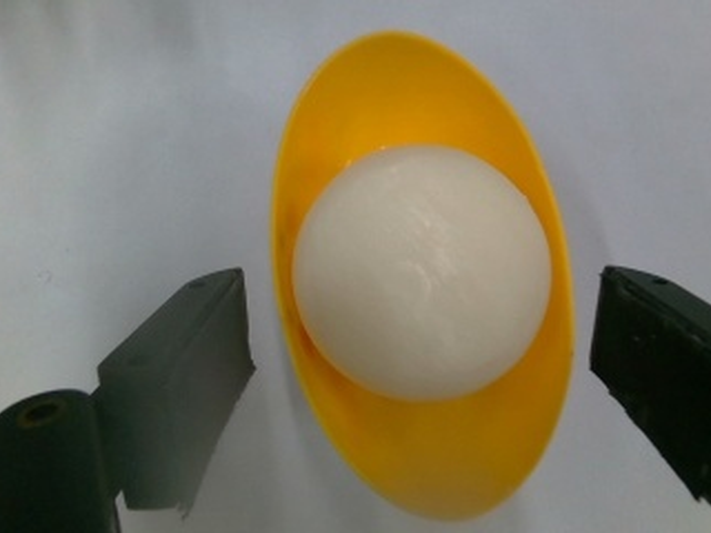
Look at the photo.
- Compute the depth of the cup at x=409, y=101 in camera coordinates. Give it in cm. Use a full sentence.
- The estimated depth of the cup at x=409, y=101 from the camera is 14.2 centimeters.
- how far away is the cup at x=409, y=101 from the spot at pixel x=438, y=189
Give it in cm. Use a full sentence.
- A straight line from the spot at pixel x=438, y=189 to the cup at x=409, y=101 would be 4.5 centimeters long.
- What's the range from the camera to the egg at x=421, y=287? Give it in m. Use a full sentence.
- From where the picture was taken, the egg at x=421, y=287 is about 0.105 meters away.
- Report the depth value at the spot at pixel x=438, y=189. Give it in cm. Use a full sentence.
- The spot at pixel x=438, y=189 is at a depth of 11.0 centimeters.
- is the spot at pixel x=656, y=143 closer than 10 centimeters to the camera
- No.
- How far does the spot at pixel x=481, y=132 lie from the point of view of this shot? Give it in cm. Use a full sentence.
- Along the camera's viewing axis, the spot at pixel x=481, y=132 is 13.3 centimeters out.
